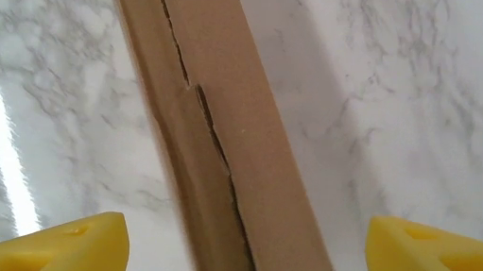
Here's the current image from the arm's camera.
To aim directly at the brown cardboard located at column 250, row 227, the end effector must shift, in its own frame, down.
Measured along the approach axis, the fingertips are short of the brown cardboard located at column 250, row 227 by 1.8 inches.
